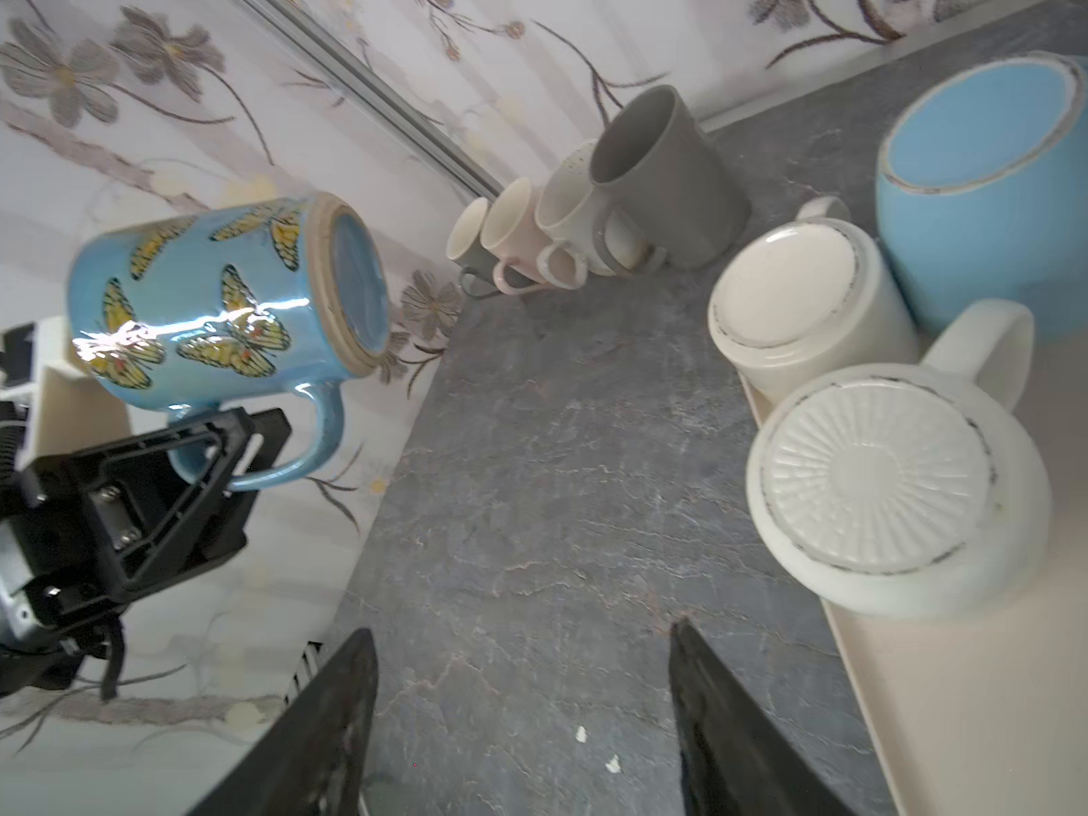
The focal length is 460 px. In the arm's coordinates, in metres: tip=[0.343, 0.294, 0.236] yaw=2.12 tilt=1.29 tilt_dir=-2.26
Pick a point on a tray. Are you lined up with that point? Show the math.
Tray: at (982, 706)
Spot straight below the gripper: (880, 737)
Offset right in the picture ≈ 0.040 m
Offset up in the picture ≈ 0.008 m
Picture right, in the arm's axes = (cos(yaw), sin(yaw)) = (cos(2.12), sin(2.12)) = (-0.522, 0.853)
Picture up, in the arm's axes = (-sin(yaw), cos(yaw)) = (-0.853, -0.522)
Move = offset right × picture right + offset up × picture up = 0.040 × (-0.522, 0.853) + 0.008 × (-0.853, -0.522) = (-0.028, 0.030) m
New position = tip + move = (0.343, 0.294) + (-0.028, 0.030) = (0.315, 0.324) m
Distance to move = √((-0.028)² + 0.030²) = 0.041 m
Lined up (within 0.02 m)? 0.041 ≥ 0.02, so no
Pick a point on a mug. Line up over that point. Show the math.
Mug: at (206, 310)
Spot straight below the gripper: (880, 737)
Offset right in the picture ≈ -0.097 m
Offset up in the picture ≈ 0.119 m
Picture right, in the arm's axes = (cos(yaw), sin(yaw)) = (cos(2.12), sin(2.12)) = (-0.522, 0.853)
Picture up, in the arm's axes = (-sin(yaw), cos(yaw)) = (-0.853, -0.522)
Move = offset right × picture right + offset up × picture up = -0.097 × (-0.522, 0.853) + 0.119 × (-0.853, -0.522) = (-0.051, -0.145) m
New position = tip + move = (0.343, 0.294) + (-0.051, -0.145) = (0.292, 0.149) m
Distance to move = √((-0.051)² + (-0.145)²) = 0.154 m
Lined up already (within 0.02 m)? 0.154 ≥ 0.02, so no
